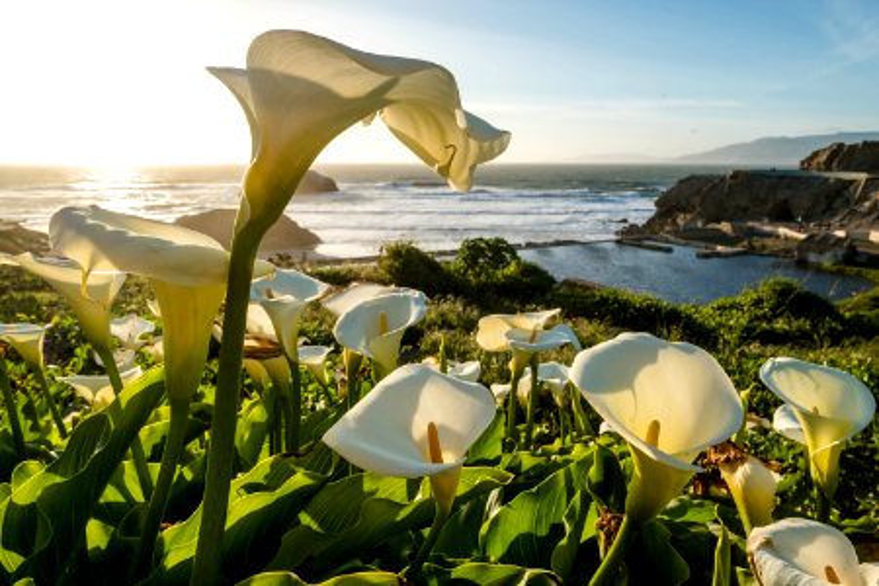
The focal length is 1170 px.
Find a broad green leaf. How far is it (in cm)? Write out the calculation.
Position in the image: (368, 516)
Edge pixels: (270, 565), (502, 471)
Span in pixels = √((502 − 270)² + (565 − 471)²) = 250 px
Actual span ≈ 18.8 cm
Distance = focal length × actual span / span in pixels = 1170 × 18.8 / 250 = 88.0 cm
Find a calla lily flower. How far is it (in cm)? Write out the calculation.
Position in the image: (344, 102)
Edge pixels: (239, 102), (508, 137)
Span in pixels = √((508 − 239)² + (137 − 102)²) = 271 px
Actual span ≈ 15.5 cm
Distance = focal length × actual span / span in pixels = 1170 × 15.5 / 271 = 66.9 cm
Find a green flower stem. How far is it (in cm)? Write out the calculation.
Position in the image: (163, 485)
Edge pixels: (139, 577), (184, 399)
Span in pixels = √((184 − 139)² + (577 − 399)²) = 184 px
Actual span ≈ 12.5 cm
Distance = focal length × actual span / span in pixels = 1170 × 12.5 / 184 = 79.5 cm
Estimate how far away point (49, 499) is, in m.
0.87
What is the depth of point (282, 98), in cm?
66.4
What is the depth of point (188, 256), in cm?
68.6
